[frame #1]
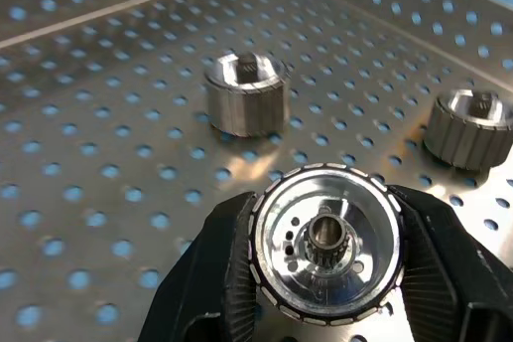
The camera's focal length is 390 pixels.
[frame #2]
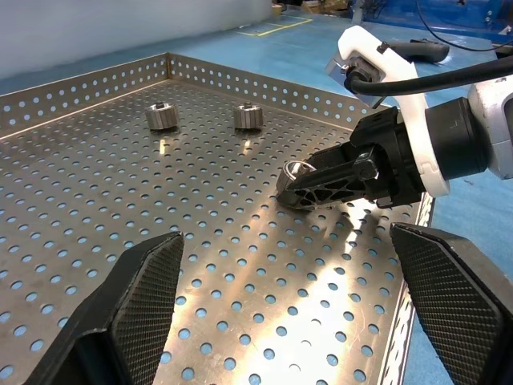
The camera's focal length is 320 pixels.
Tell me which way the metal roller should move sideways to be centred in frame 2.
Right

